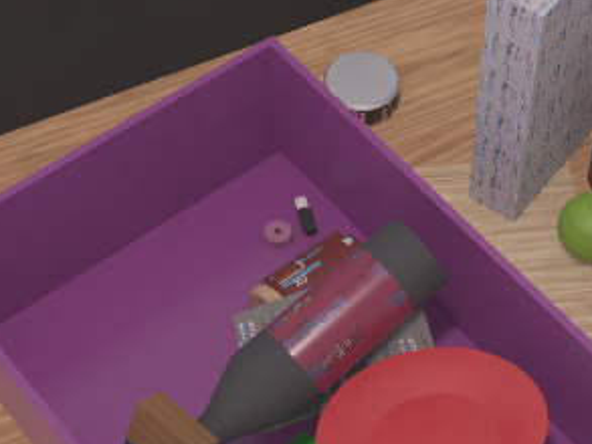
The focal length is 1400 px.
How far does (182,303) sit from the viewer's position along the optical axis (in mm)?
1428

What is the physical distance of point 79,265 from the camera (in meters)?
1.443

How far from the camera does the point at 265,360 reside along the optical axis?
1193mm

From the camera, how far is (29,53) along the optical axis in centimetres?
166.2

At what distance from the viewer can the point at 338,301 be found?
1.204 m

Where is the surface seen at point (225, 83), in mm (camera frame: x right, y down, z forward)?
(-68, -134, 1396)

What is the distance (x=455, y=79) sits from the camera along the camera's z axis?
1.590m

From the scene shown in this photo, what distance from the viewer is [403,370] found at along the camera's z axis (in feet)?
4.063

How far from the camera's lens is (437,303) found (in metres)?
1.403

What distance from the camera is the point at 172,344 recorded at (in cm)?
140.1
